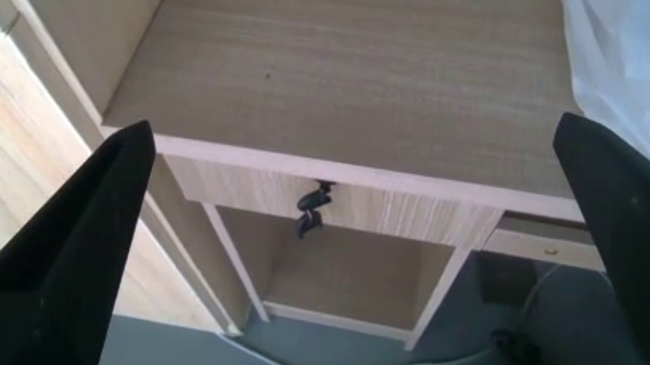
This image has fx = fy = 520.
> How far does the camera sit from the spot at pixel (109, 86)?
about 15.7 inches
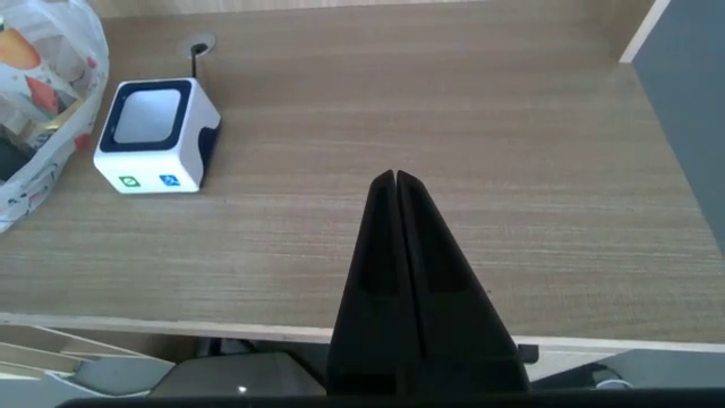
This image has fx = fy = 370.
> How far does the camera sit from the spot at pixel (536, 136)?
about 16.9 inches
